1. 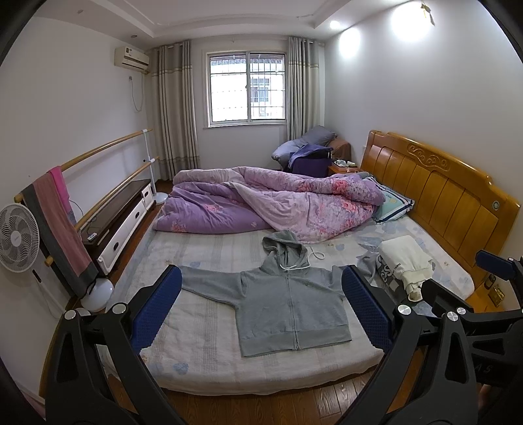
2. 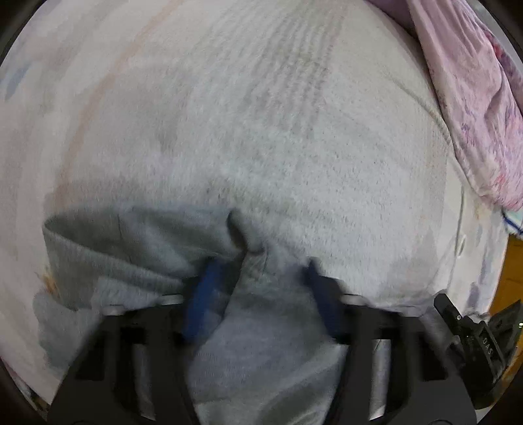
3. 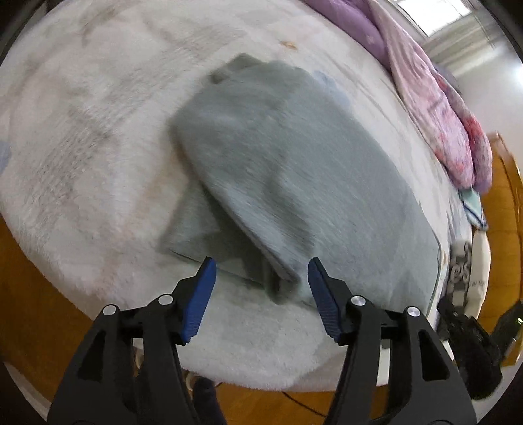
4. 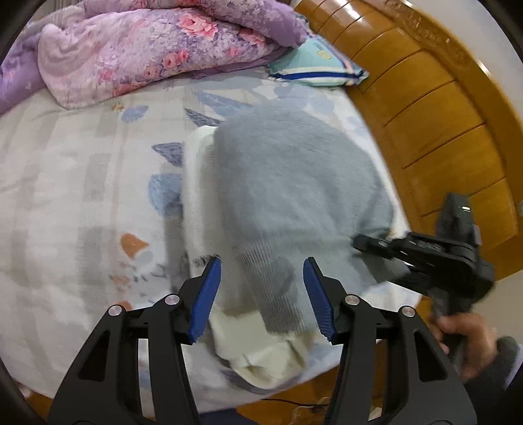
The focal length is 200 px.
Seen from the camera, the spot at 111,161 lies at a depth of 0.30 m.
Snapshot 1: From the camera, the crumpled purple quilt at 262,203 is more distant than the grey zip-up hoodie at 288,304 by 0.51 m.
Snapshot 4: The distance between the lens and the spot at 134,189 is 0.30 m.
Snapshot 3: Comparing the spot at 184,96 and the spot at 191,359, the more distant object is the spot at 184,96.
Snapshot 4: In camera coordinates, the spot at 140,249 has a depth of 0.28 m.
